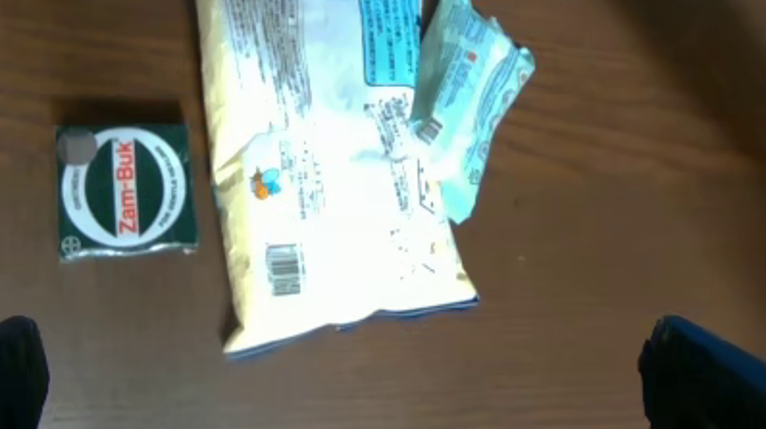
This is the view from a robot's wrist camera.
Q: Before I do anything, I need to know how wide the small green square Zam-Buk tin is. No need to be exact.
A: approximately 0.06 metres
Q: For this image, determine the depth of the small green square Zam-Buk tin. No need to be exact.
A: approximately 0.29 metres
